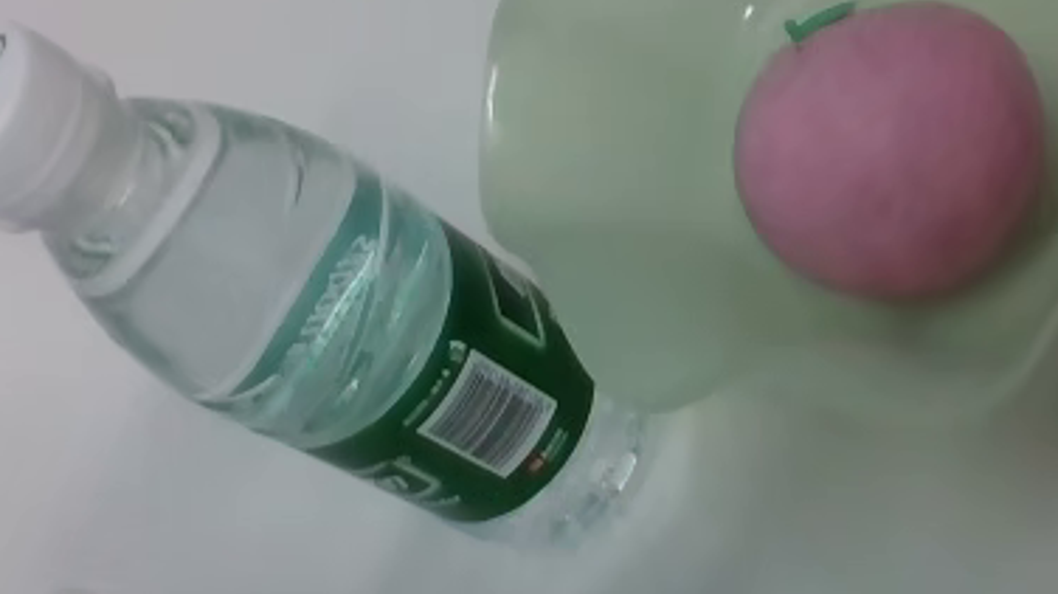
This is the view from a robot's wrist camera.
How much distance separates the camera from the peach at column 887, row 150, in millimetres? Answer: The depth is 341mm.
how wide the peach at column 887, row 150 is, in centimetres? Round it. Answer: It measures about 6cm.
